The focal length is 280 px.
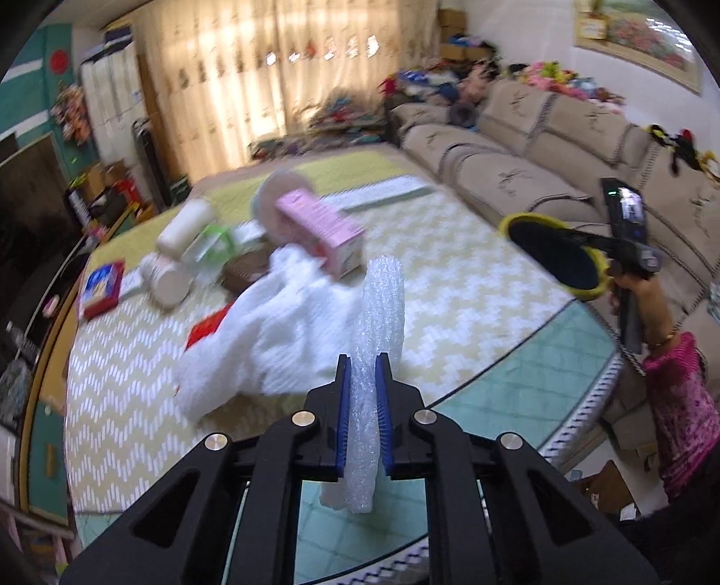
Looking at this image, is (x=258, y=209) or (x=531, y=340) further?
(x=258, y=209)

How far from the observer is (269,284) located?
194mm

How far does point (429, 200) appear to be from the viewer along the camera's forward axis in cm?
42.3

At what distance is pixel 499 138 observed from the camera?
1641mm

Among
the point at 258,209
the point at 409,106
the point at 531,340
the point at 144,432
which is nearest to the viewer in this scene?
the point at 144,432

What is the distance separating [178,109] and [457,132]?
2.487m

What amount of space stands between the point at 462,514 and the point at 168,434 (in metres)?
0.242

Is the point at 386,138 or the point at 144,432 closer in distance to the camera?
the point at 144,432

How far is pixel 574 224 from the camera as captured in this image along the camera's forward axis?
878 mm

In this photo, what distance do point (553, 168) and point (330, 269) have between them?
169.2cm

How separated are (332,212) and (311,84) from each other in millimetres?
2753

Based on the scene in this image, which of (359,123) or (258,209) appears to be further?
(359,123)

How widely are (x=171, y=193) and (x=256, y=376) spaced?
2.576 m

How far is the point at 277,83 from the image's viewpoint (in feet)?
6.815

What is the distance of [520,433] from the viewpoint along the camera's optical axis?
0.568ft

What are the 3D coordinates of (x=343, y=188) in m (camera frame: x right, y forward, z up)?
(-0.027, 0.450, 0.177)

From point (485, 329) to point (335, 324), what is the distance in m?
0.156

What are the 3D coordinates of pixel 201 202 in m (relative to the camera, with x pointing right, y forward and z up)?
(-0.226, 0.340, 0.130)

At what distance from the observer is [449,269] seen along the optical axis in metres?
0.309

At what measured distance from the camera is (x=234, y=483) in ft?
0.183

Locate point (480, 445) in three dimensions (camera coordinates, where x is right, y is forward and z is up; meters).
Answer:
(0.034, 0.065, -0.043)

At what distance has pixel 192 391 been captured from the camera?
0.146 m

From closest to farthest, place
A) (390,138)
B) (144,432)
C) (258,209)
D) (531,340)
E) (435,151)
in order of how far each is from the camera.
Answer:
(144,432)
(531,340)
(258,209)
(435,151)
(390,138)
